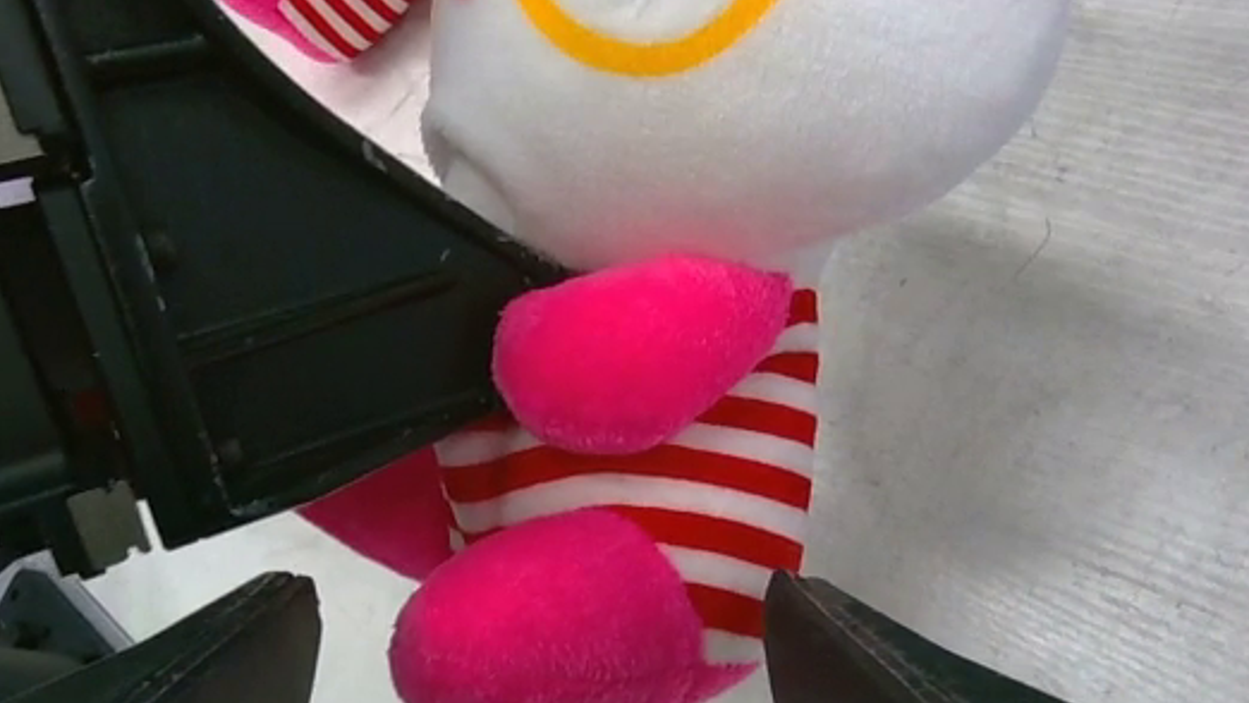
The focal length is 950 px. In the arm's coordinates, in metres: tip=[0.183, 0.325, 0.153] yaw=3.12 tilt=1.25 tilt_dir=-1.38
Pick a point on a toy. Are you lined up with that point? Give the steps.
Toy: pixel (697, 87)
Going straight down, the gripper lands at: (522, 584)
Offset right in the picture ≈ 0.043 m
Offset up in the picture ≈ 0.061 m
Picture right, in the arm's axes = (cos(yaw), sin(yaw)) = (cos(3.12), sin(3.12)) = (-1.000, 0.022)
Picture up, in the arm's axes = (-sin(yaw), cos(yaw)) = (-0.022, -1.000)
Move = offset right · picture right + offset up · picture up = 0.043 · (-1.000, 0.022) + 0.061 · (-0.022, -1.000) = (-0.044, -0.060) m
New position = tip + move = (0.183, 0.325) + (-0.044, -0.060) = (0.139, 0.265) m
Length of the move = √((-0.044)² + (-0.060)²) = 0.074 m
Lined up (within 0.02 m)? 0.074 ≥ 0.02, so no
